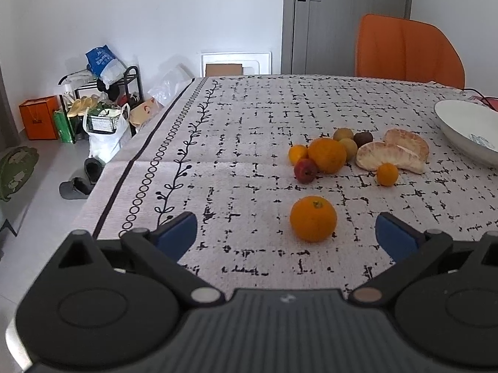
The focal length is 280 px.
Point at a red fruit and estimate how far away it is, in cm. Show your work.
Location: (305, 169)
Opposite edges: (306, 158), (306, 183)
Span in the image = 183 - 158 = 25 px
Physical span ~ 2.6 cm
Depth = focal length * physical span / span in the image = 280 * 2.6 / 25 = 29.1 cm
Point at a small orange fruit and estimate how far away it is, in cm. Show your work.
Location: (313, 218)
Opposite edges: (303, 197), (324, 239)
Span in the image = sqrt((324 - 303)**2 + (239 - 197)**2) = 47 px
Physical span ~ 3.8 cm
Depth = focal length * physical span / span in the image = 280 * 3.8 / 47 = 22.6 cm
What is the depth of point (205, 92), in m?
0.50
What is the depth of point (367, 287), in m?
0.06
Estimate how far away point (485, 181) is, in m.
0.29
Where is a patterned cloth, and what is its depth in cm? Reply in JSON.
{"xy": [212, 157], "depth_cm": 31.4}
